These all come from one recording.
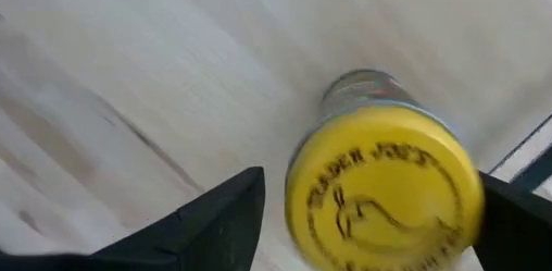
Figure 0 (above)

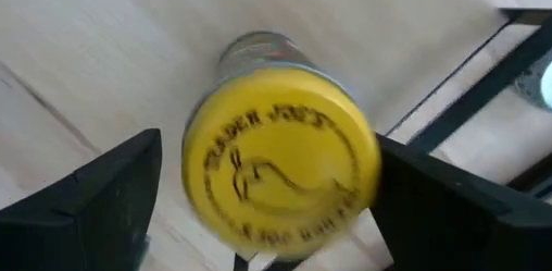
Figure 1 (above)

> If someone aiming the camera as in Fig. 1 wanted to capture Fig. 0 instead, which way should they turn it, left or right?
left
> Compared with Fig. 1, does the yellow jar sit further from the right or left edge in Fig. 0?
left
